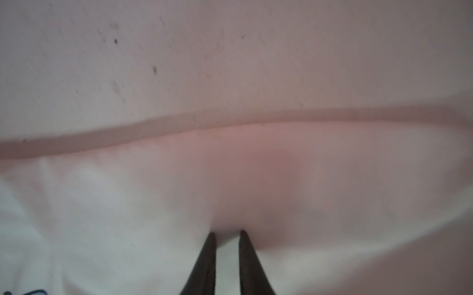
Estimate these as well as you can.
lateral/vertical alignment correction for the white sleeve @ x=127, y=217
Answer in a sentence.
Lining the jaws up with the white sleeve @ x=127, y=217 requires a translation of 0.063 meters left and 0.009 meters up.
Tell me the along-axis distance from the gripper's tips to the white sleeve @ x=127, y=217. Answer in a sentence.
Ignoring sideways offset, the white sleeve @ x=127, y=217 is ahead of the fingertips along the approach axis by 0.008 meters.
